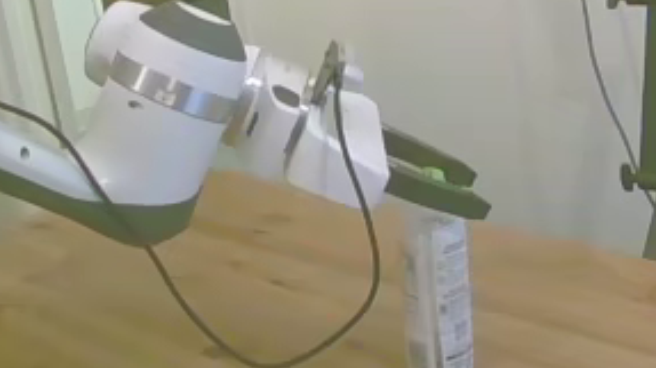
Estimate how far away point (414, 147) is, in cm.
80.6
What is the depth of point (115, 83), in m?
0.653
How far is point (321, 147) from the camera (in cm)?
67.9
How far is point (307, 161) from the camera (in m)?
0.683
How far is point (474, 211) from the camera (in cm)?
74.7
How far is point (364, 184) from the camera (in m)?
0.679
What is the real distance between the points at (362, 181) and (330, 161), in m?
0.028
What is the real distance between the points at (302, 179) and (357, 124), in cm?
10.1
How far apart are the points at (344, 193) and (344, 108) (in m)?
0.129
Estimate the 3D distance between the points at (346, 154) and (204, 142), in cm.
10.7
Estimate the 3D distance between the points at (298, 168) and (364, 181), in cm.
5.1
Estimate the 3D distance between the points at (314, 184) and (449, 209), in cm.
13.0
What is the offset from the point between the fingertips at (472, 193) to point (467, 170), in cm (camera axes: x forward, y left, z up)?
2.6, -0.1, 1.6
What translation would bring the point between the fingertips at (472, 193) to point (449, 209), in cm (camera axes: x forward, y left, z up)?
-3.9, 2.7, -0.7
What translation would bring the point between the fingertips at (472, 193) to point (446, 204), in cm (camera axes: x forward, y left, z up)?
-4.0, 2.9, -0.3
